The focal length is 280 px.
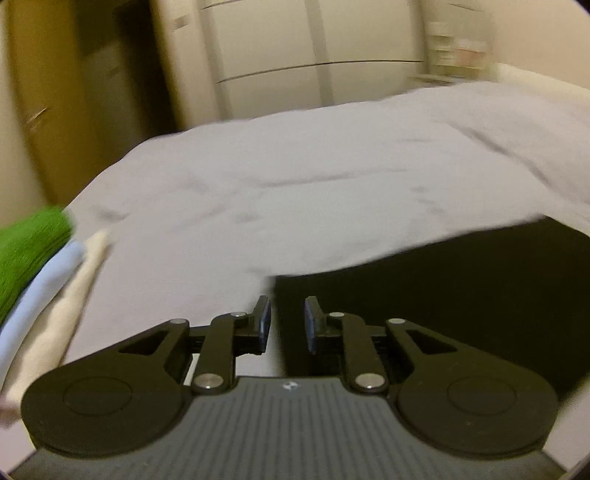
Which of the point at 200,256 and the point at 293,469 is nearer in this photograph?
the point at 293,469

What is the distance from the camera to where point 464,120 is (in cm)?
60.9

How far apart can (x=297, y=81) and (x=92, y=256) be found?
67.06 inches

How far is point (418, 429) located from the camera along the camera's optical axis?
43 millimetres

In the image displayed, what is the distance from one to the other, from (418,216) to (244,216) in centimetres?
23.4

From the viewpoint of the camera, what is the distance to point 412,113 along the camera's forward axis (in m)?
0.733

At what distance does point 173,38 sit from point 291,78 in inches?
31.54

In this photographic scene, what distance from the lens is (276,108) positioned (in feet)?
5.389

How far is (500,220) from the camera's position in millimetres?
310

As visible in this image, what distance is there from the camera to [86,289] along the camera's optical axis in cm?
26.4

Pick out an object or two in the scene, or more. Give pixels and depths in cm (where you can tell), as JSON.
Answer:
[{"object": "black garment", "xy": [442, 292]}, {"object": "white wardrobe", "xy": [313, 67], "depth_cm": 155.1}, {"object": "grey bed cover", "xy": [295, 192], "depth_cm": 41.6}, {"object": "brown door", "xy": [73, 111]}]

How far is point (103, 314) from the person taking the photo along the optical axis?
238 mm

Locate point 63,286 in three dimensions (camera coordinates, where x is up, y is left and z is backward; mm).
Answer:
(-49, 265, -237)

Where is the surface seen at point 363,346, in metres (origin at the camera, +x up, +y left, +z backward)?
(-0.032, -0.022, -0.080)

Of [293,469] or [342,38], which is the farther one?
[342,38]

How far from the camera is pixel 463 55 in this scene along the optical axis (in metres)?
1.241

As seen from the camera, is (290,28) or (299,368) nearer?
(299,368)

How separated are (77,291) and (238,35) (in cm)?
174.2
